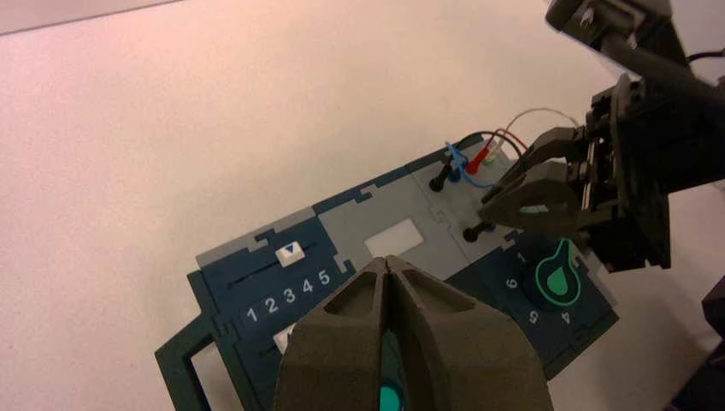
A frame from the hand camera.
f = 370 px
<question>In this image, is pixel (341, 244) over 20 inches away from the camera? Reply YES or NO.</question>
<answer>NO</answer>
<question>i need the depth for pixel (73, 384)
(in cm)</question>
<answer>I'd say 30.6 centimeters.</answer>
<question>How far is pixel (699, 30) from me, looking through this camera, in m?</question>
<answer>Depth: 0.534 meters.</answer>
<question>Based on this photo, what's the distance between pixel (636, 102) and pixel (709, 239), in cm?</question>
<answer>Somewhere around 46.7 centimeters.</answer>
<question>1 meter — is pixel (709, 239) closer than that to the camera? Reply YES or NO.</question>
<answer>YES</answer>
